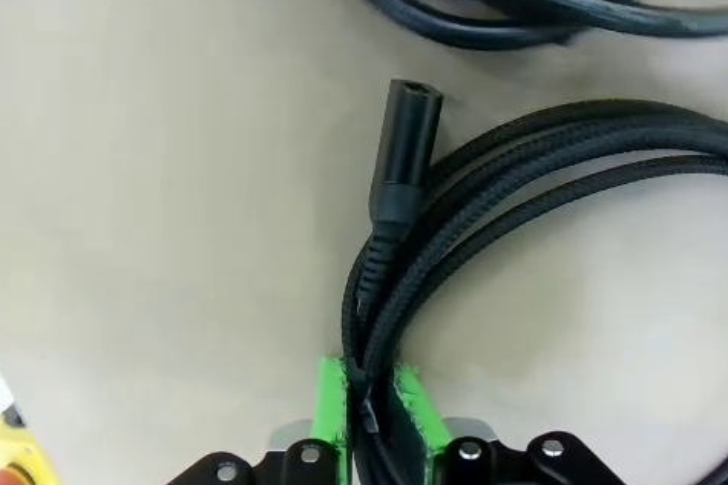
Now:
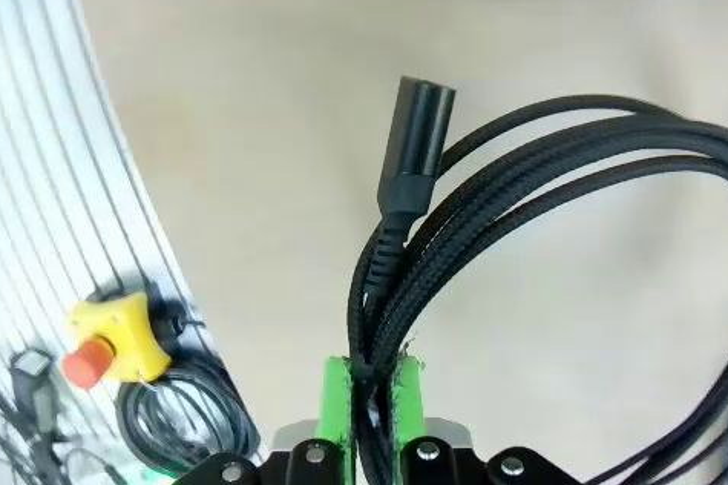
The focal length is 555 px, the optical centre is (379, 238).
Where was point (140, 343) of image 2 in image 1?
[54, 479]
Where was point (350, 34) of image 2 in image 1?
[231, 172]
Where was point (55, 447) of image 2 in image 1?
out of view
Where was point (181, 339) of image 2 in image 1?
hidden
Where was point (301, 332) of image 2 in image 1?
out of view
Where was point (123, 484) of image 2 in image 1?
out of view
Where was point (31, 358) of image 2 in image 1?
out of view
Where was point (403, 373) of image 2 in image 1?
moved
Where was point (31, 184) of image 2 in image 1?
out of view
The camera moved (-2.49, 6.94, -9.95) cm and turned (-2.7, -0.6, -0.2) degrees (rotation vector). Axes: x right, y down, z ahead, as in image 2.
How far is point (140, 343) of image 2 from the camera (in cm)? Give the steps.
Same point in image 1: (54, 479)
Lens distortion: too large to triangulate
Depth ≈ 44.7 cm
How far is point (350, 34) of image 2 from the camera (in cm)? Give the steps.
Same point in image 1: (231, 172)
Lens distortion: too large to triangulate
Depth ≈ 24.5 cm
